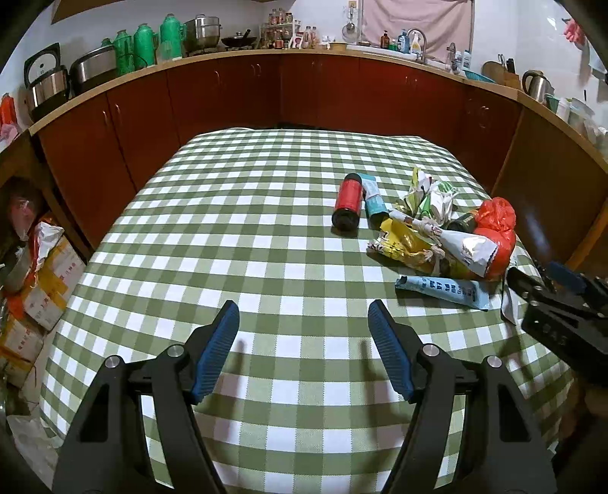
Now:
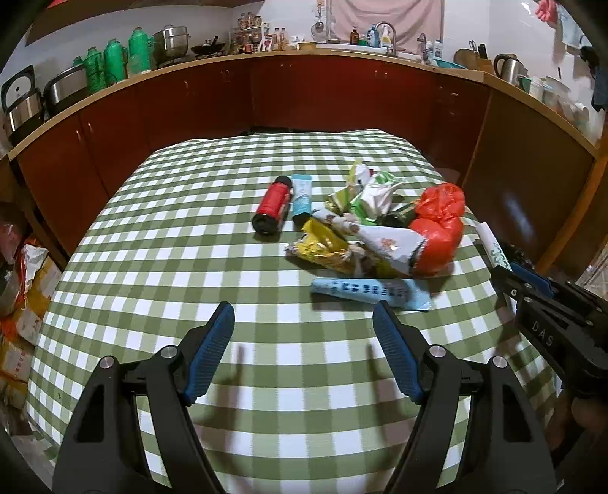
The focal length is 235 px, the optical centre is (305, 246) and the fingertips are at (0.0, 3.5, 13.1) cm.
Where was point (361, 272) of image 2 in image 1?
[438, 272]
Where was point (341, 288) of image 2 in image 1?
[429, 286]
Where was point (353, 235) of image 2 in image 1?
[434, 237]
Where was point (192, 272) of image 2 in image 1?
[268, 262]
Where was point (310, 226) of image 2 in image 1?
[390, 225]
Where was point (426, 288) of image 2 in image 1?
[486, 290]
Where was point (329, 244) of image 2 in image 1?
[409, 243]
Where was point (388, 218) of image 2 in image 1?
[453, 225]
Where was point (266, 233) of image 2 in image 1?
[346, 228]
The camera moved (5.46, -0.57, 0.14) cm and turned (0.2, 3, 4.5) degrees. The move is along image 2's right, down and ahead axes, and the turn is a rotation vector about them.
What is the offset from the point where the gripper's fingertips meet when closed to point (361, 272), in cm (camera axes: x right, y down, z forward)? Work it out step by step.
Same point in image 1: (438, 272)
Lens distortion: too large to triangulate
Depth ≈ 16.0 cm
Right of the camera = (x − centre x) × depth ÷ focal length = (361 − 305) × 16.0 ÷ 235 = 3.8 cm
Down from the camera = (y − centre y) × depth ÷ focal length = (272 − 246) × 16.0 ÷ 235 = 1.8 cm
From the fingertips = (right, down, depth) − fingertips = (3.8, 1.8, 16.0) − (0.0, 3.5, 13.1) = (3.8, -1.7, 2.9) cm
Is that point where the fingertips would close? no
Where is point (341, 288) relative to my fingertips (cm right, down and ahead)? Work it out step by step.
Same point in image 1: (429, 286)
Lens distortion: too large to triangulate
Depth ≈ 14.3 cm
Right of the camera ≈ 2.3 cm
Down from the camera ≈ 2.7 cm
From the fingertips = (right, down, depth) − fingertips = (2.3, 2.7, 14.3) − (0.0, 3.5, 13.1) = (2.3, -0.8, 1.2) cm
Is that point where the fingertips would close? maybe
